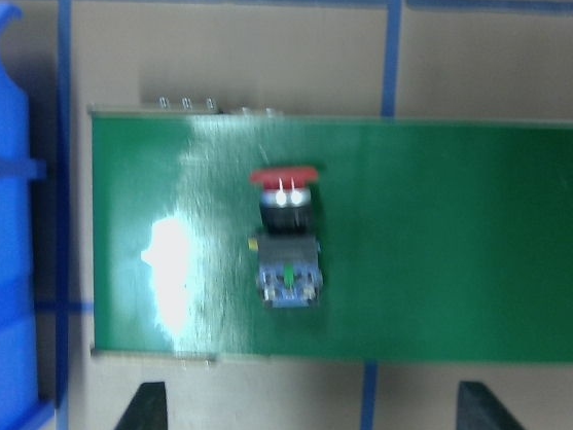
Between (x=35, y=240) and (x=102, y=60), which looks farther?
(x=35, y=240)

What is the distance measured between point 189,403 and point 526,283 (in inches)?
12.53

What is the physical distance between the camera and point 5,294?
364mm

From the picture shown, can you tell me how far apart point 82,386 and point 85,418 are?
3.4 centimetres

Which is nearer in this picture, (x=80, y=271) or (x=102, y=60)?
(x=102, y=60)

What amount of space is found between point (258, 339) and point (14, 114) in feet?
0.832

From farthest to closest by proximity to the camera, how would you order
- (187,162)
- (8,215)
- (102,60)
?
(102,60) → (8,215) → (187,162)

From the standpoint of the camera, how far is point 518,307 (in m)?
0.339

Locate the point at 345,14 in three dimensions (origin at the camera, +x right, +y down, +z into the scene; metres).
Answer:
(0.044, -0.151, 0.362)

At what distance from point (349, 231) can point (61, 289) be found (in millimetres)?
279

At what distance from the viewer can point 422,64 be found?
367 mm

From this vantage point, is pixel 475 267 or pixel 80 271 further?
pixel 80 271

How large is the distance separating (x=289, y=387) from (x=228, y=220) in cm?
20.3

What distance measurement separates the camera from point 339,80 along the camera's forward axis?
371mm

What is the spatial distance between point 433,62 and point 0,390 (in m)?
0.423

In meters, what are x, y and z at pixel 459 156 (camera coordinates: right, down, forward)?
(0.120, -0.040, 0.335)

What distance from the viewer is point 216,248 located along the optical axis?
0.337 meters

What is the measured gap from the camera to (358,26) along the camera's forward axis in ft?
1.192

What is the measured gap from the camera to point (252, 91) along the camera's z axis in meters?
0.374

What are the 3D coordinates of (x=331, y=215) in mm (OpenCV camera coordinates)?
(32, 0, 336)

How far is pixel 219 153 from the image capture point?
1.096ft

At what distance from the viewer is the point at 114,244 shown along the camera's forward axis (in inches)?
13.58

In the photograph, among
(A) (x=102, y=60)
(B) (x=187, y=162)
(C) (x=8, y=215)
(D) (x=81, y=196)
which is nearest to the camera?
(B) (x=187, y=162)
